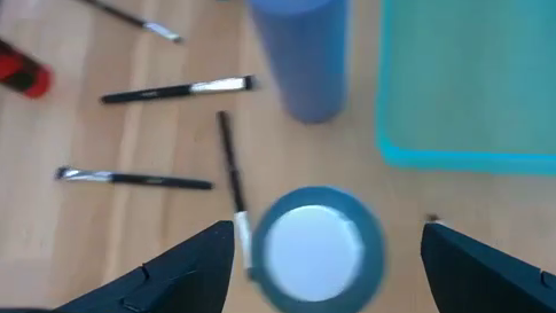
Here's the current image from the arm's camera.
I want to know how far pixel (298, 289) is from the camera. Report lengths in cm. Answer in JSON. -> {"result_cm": 10.2}
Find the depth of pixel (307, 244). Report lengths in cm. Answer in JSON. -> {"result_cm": 10.4}
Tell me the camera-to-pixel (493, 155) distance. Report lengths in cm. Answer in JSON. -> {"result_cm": 25.7}
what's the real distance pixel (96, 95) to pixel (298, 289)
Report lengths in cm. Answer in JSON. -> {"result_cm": 28.7}
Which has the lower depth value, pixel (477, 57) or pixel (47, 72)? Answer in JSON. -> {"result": "pixel (477, 57)"}
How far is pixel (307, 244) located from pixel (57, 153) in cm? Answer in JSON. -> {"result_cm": 28.7}
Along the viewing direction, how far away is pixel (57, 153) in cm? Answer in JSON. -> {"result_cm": 31.6}
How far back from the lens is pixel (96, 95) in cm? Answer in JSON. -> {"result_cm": 32.3}
